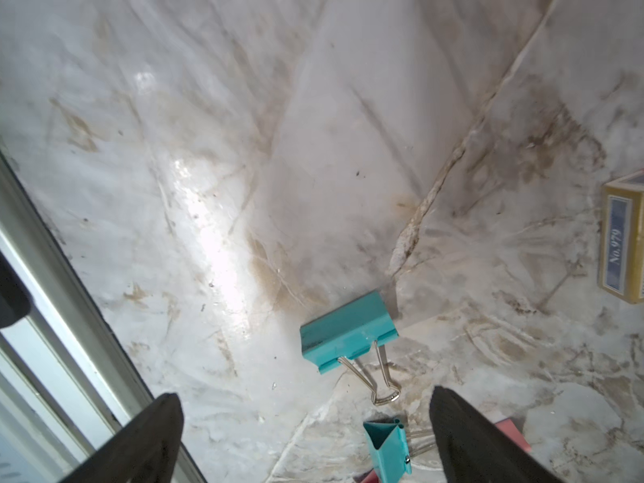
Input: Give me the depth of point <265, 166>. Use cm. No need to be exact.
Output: 13 centimetres.
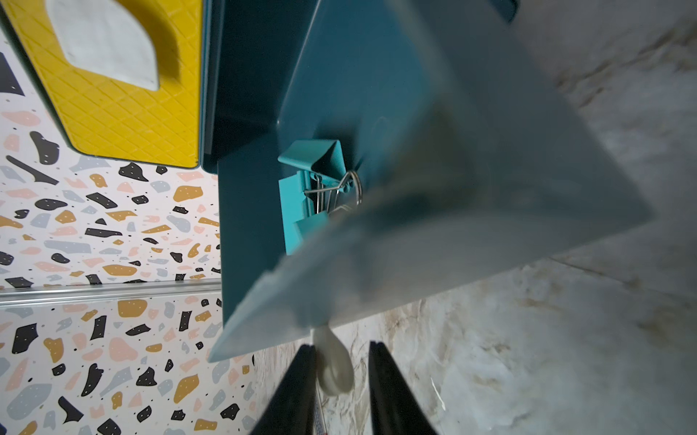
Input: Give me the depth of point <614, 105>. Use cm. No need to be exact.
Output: 10 centimetres.
